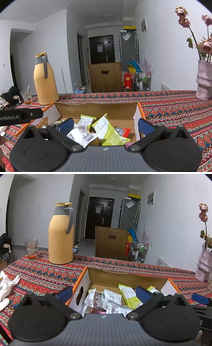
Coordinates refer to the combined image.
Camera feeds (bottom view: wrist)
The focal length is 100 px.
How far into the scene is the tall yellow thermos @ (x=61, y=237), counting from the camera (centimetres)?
~42.3 cm
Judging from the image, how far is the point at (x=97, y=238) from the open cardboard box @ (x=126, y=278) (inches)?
~31.1 in
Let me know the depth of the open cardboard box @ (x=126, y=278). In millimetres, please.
~345 mm
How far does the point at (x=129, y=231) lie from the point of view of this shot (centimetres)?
~256.0 cm
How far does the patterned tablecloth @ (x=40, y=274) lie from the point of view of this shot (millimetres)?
~358 mm
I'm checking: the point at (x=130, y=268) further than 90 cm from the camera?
No
